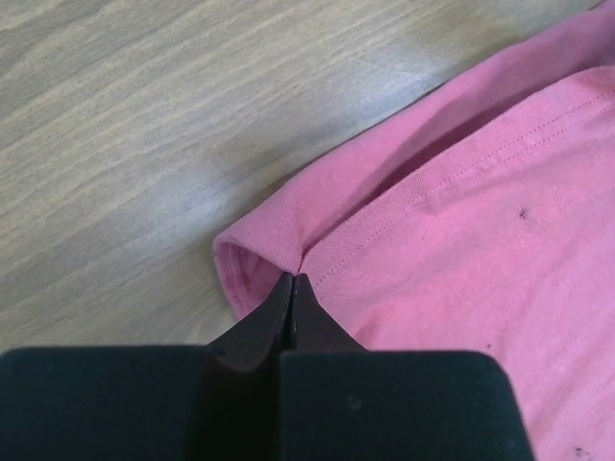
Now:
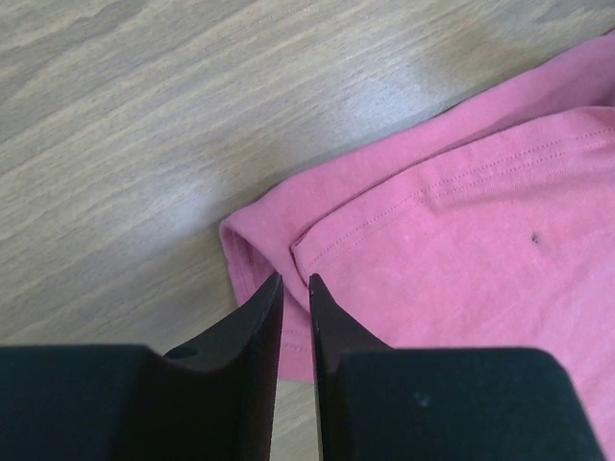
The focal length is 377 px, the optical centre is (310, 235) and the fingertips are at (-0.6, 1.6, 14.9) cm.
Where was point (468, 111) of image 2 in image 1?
[455, 91]
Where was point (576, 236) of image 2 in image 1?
[560, 206]
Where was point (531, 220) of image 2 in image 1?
[522, 197]
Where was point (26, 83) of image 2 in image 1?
[14, 65]
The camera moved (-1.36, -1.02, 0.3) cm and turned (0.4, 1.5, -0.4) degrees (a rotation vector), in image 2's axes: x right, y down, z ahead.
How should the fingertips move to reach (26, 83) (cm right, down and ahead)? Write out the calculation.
Match in image 1: (14, 65)
Lens distortion: small
Without the rotation = (14, 65) rotated by (-0.4, -1.5, 0.4) degrees = (0, 62)
Shift in x = 0 − 26 = -26 px
Pixels from centre = 0 − 310 = -310 px
Depth = (focal length × move right − pixels from centre × move ahead) ÷ shift = (377 × (-1.36) − (-310) × 0.3) ÷ (-26) = (-512.72 − (-93)) ÷ (-26) = -419.72 ÷ (-26) = 16.1 cm
Right of the camera ≈ -12.3 cm
Down from the camera ≈ -6.7 cm
Offset = (right, down, depth) − fingertips = (-12.3, -6.7, 16.1) − (-0.6, 1.6, 14.9) = (-11.7, -8.3, 1.2) cm
Would closing now pinch that exact spot? no
